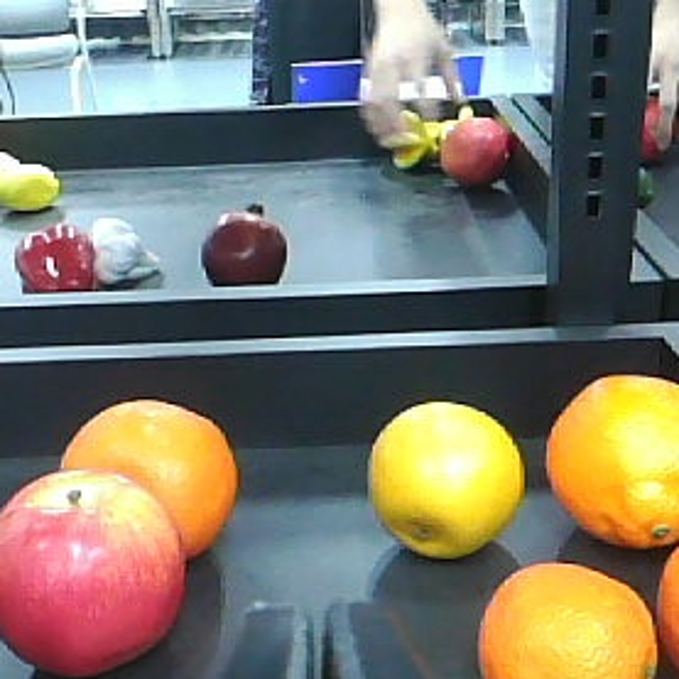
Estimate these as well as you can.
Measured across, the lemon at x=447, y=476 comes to 82 millimeters.
